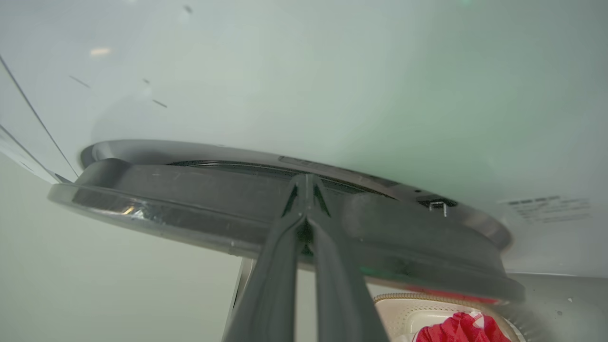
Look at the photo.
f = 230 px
**By how much does the camera's distance to pixel 424,312 exceed its distance to pixel 458,323?
a: 3.7 cm b: 1.8 cm c: 7.3 cm**
c: 7.3 cm

**By how much does the camera's distance to pixel 400,319 exceed its distance to pixel 494,321?
a: 16.8 cm b: 35.4 cm**
a: 16.8 cm

**Along the viewing direction, how far away is pixel 495,326?
a: 18.4 cm b: 41.9 cm c: 27.7 cm**
b: 41.9 cm

**Pixel 403,304 is how far from the camera?
a: 18.6 cm b: 53.9 cm c: 31.7 cm**
b: 53.9 cm

**Quick check: how far is pixel 495,326 from pixel 458,323?
a: 10.4 cm b: 4.9 cm c: 7.2 cm**
c: 7.2 cm

